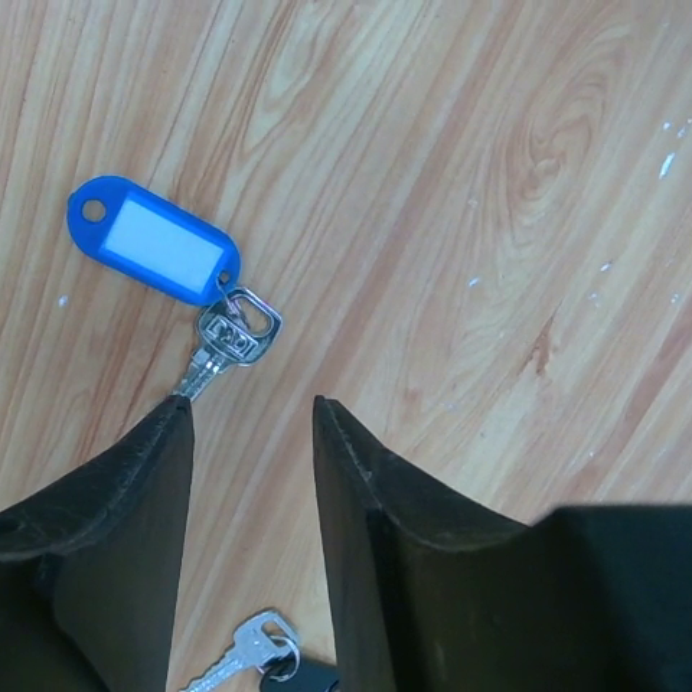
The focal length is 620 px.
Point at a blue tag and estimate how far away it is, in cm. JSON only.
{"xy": [137, 231], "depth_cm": 16.2}
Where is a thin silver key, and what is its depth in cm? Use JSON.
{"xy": [260, 648], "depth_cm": 23.6}
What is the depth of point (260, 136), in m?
0.165
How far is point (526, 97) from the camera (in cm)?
18.3
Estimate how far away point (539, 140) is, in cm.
19.0
